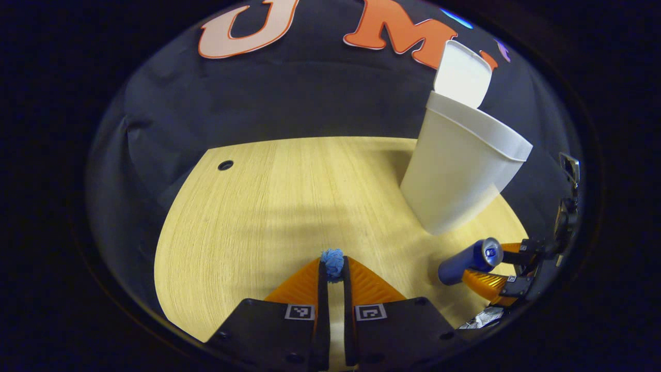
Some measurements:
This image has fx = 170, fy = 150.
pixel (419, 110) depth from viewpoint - 360 millimeters.
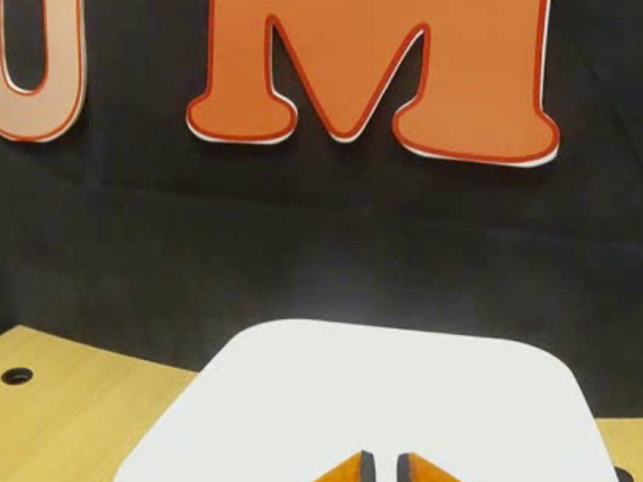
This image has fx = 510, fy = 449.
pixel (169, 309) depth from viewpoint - 607 millimeters.
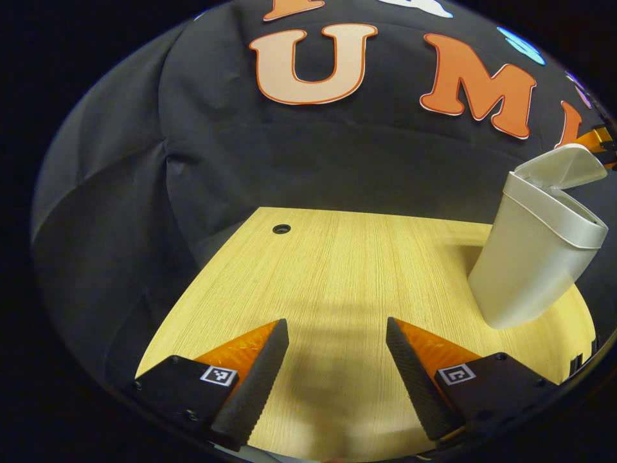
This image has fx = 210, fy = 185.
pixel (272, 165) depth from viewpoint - 502 millimeters.
